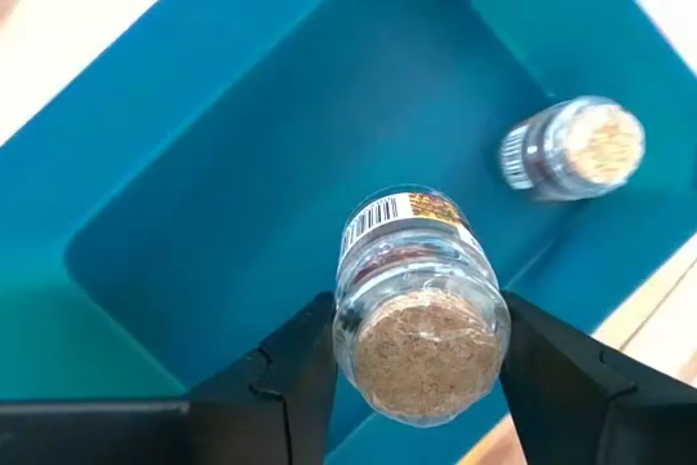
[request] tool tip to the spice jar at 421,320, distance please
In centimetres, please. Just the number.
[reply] 2.7
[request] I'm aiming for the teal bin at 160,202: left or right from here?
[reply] left
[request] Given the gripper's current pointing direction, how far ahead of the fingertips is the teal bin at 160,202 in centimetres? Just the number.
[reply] 9.8
